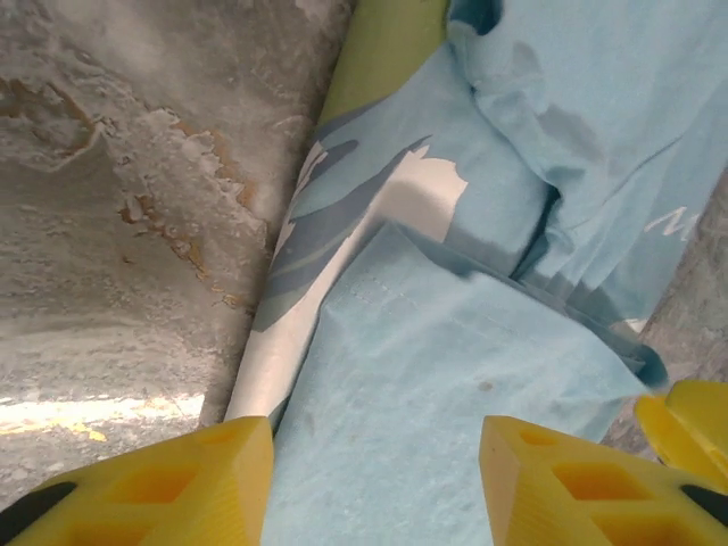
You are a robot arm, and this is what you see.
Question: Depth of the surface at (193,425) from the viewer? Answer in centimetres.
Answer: 12.5 cm

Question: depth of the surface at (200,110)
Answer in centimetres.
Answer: 9.5 cm

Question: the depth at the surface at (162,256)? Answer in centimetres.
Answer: 10.2 cm

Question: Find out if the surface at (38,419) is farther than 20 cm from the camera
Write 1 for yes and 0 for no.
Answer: 0

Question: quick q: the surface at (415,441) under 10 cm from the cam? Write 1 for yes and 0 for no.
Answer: 0

